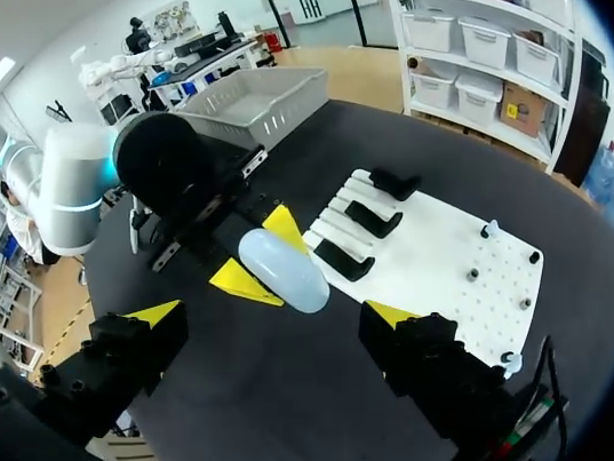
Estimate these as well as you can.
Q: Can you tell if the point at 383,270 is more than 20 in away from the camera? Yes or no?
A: No
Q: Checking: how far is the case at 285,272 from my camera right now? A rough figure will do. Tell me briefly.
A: It's about 4 in away.
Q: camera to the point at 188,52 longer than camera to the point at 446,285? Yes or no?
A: Yes
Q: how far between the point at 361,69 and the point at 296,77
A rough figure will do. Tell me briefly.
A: Somewhere around 94 in.
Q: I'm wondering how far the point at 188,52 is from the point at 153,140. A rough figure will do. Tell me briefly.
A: Looks like 89 in.
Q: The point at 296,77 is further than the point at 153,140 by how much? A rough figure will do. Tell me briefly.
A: 14 in.
